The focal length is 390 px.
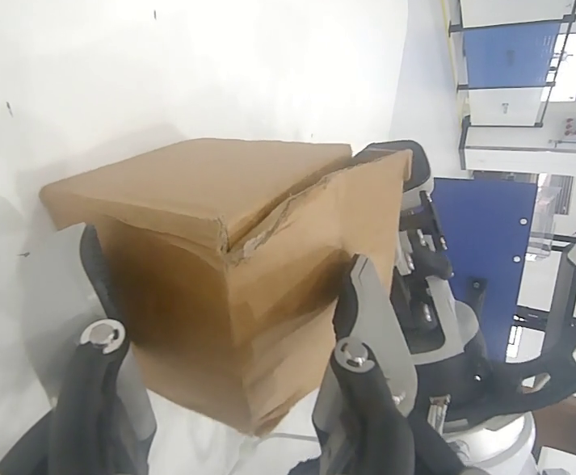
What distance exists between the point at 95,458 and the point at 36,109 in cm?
11.3

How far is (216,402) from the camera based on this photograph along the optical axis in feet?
0.369

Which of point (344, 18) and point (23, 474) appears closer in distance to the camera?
point (23, 474)

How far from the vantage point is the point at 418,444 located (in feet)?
0.269

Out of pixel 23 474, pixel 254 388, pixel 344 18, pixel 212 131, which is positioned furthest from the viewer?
pixel 344 18

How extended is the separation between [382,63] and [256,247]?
43.3 centimetres

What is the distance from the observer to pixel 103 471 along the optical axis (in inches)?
2.37

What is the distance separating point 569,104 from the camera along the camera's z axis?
19.101ft

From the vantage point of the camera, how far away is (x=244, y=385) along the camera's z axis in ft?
0.343

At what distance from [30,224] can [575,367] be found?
24.3 cm

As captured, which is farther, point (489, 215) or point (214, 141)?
point (489, 215)

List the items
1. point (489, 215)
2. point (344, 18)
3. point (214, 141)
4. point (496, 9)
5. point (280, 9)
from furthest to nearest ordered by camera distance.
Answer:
point (496, 9) > point (489, 215) > point (344, 18) > point (280, 9) > point (214, 141)

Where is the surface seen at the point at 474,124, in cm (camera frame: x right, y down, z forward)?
(291.5, -176.2, 650.9)

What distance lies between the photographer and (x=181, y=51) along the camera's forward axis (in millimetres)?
178

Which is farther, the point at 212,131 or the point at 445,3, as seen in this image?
the point at 445,3

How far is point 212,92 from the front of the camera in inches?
7.95

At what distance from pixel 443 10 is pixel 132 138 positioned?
4925 mm

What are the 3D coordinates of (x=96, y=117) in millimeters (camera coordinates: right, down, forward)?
(-73, -46, 142)

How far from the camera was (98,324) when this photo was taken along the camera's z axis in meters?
0.083

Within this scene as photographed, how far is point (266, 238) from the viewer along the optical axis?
0.101 m

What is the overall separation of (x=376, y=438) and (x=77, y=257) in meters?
0.081

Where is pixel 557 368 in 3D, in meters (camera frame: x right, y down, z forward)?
(0.133, 0.065, 0.199)

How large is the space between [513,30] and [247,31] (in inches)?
205.32
